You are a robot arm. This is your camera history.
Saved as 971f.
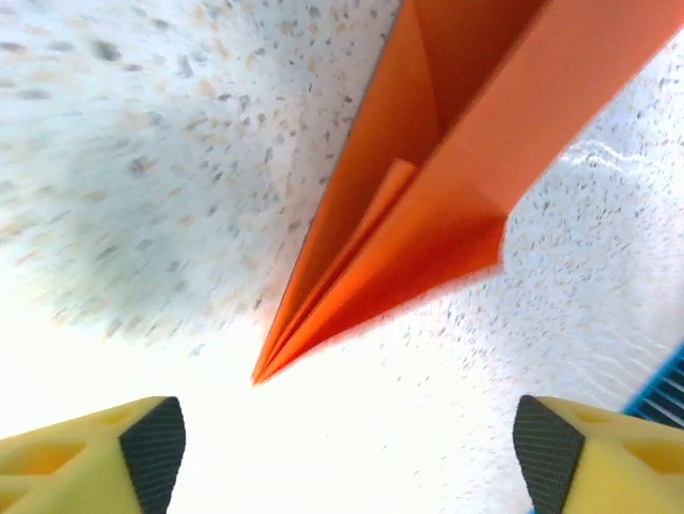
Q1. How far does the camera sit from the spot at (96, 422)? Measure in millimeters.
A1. about 75 millimetres

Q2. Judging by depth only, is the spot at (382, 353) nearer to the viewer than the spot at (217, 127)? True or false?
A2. false

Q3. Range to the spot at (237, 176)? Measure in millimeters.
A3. about 112 millimetres

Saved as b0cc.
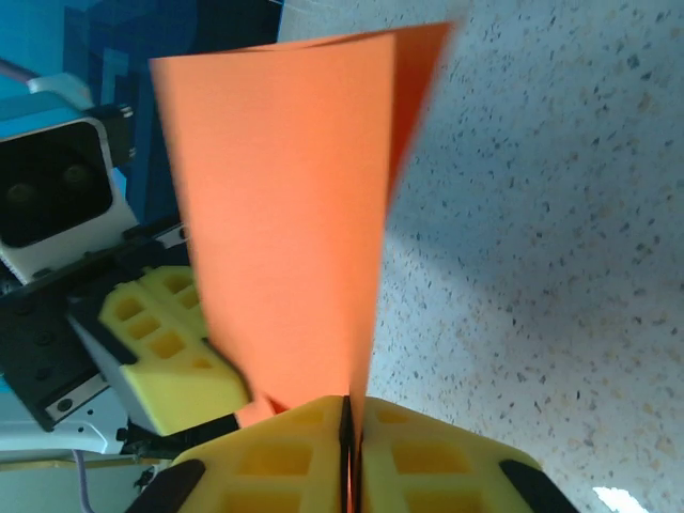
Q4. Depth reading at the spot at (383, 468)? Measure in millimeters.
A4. about 60 millimetres

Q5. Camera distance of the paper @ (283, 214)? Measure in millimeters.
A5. about 100 millimetres

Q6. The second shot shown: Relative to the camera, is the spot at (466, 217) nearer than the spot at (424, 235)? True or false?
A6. true

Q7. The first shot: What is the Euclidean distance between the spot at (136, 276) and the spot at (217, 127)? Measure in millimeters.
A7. about 44 millimetres

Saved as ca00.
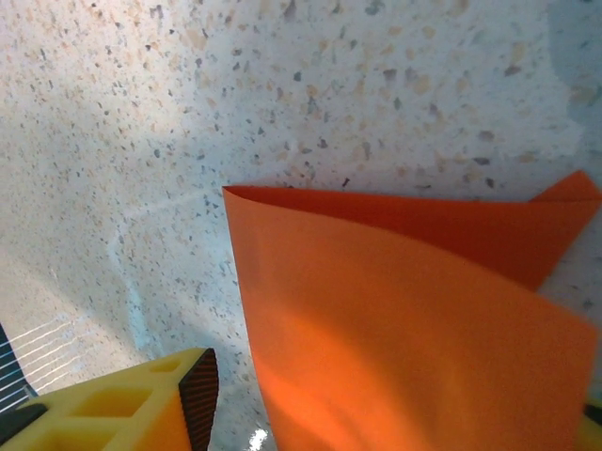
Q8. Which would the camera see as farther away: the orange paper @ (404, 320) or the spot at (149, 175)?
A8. the spot at (149, 175)

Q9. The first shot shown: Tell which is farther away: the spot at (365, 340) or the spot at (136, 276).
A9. the spot at (365, 340)

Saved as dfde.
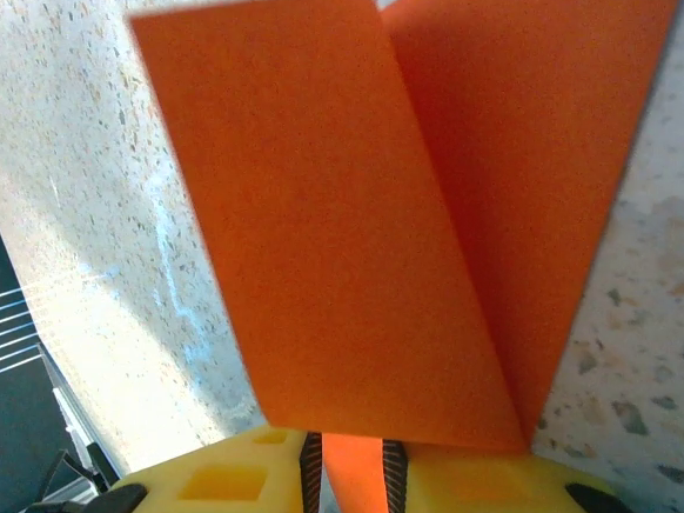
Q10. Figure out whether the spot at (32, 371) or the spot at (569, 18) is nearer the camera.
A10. the spot at (569, 18)

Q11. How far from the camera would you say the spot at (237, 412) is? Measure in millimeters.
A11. about 158 millimetres

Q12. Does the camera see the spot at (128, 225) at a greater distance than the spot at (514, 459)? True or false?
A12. true

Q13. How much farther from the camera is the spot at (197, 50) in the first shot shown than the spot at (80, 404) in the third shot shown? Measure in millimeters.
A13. 31 millimetres

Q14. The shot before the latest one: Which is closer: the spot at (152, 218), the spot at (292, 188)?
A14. the spot at (292, 188)

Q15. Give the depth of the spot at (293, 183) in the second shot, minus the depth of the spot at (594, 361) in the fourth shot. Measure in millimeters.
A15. 36 millimetres

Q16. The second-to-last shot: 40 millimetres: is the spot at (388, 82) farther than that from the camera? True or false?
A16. true

